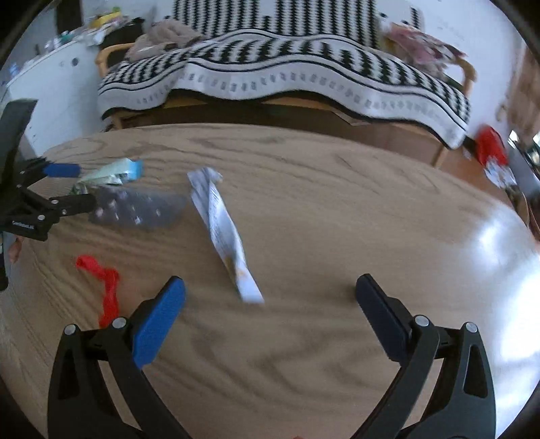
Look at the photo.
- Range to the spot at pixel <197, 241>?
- 130 mm or so.
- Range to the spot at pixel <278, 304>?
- 108 mm or so.
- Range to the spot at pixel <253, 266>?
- 121 mm or so.
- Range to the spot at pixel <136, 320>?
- 66 mm or so.
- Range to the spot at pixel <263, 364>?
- 88 mm or so.
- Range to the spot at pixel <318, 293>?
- 111 mm or so.
